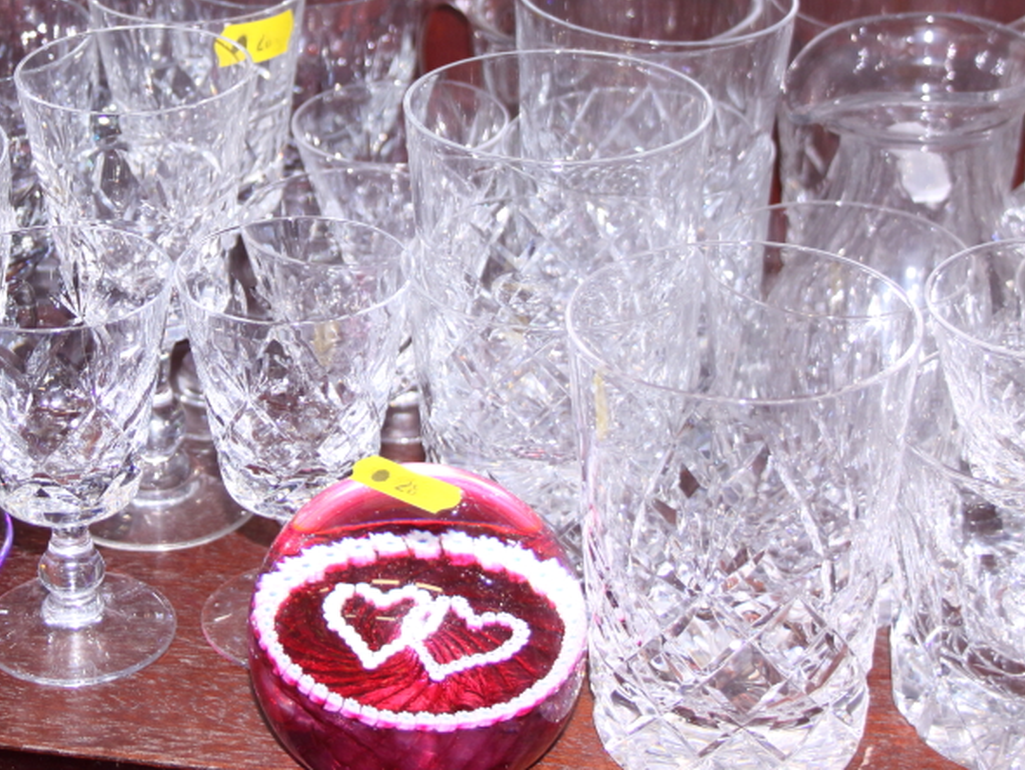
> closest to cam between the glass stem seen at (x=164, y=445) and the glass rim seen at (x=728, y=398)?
Pretty sure it's the glass rim.
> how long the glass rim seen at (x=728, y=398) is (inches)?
It's about 3.3in long.
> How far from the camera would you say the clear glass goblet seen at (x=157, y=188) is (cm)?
Approximately 70.7cm.
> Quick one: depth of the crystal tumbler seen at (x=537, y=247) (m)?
Roughly 0.688m.
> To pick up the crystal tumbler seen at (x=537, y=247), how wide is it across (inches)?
Best guess: 2.8in.
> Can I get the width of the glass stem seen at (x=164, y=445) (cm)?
Best guess: 1.1cm.
